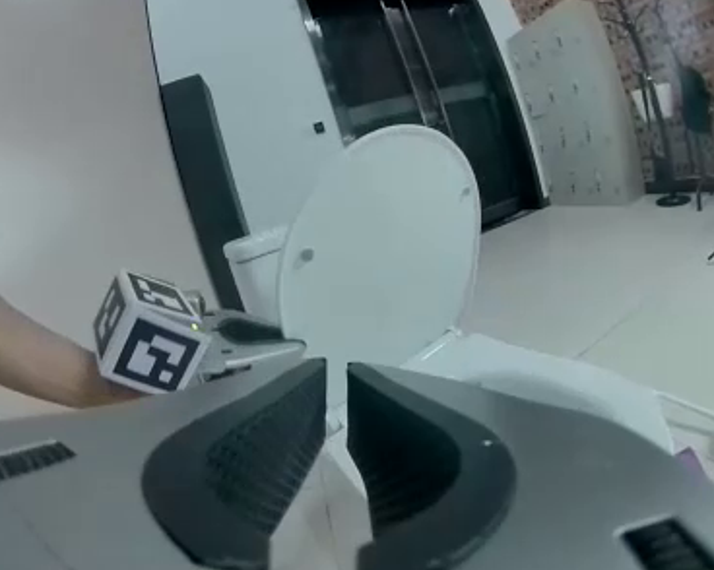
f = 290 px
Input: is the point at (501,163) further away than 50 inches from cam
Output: Yep.
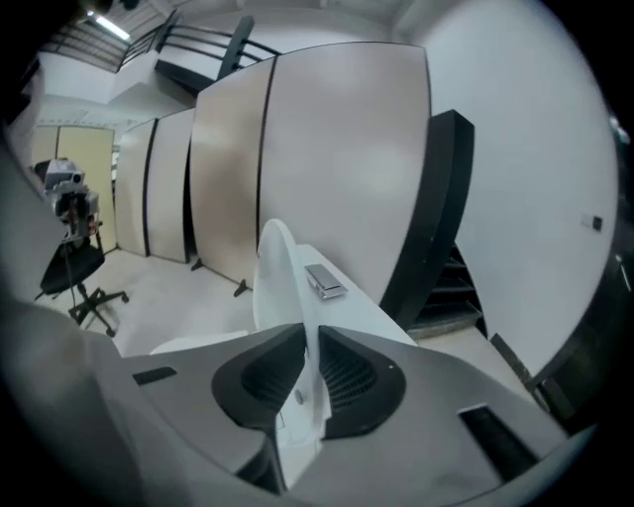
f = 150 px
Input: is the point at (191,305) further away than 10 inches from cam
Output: Yep.
